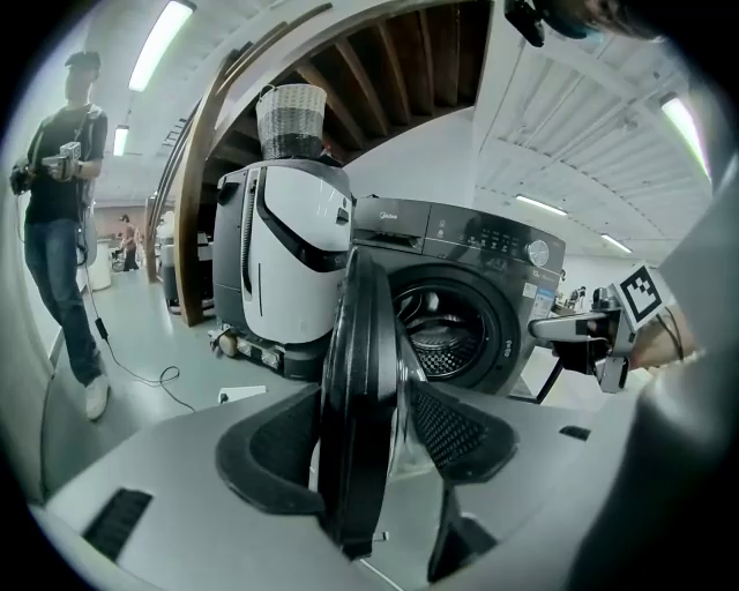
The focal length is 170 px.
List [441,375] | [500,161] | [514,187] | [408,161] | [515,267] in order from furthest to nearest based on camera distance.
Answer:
[514,187] → [500,161] → [408,161] → [441,375] → [515,267]

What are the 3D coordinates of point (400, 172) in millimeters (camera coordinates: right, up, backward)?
(320, 1304, -1565)

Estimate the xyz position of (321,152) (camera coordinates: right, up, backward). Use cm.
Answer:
(-27.1, 82.9, -80.6)

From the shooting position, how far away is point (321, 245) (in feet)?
2.36

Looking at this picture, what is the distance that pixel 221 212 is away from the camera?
25.92 inches

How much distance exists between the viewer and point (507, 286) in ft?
1.20

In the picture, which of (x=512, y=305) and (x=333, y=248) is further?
(x=333, y=248)

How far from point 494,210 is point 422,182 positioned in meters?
3.19

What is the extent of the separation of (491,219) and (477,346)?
344mm

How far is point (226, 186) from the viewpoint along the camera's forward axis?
0.60 metres

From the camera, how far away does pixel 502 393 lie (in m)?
0.43

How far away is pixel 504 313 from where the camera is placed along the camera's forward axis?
385 mm

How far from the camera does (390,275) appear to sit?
0.46 meters

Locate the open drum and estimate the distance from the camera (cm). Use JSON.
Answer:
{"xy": [445, 336], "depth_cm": 48.7}

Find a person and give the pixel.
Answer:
(64, 232)

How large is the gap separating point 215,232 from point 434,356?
1.14 metres

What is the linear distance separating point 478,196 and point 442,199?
2.93 m

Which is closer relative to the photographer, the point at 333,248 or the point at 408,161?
the point at 333,248

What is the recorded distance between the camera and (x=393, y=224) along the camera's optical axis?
0.43m
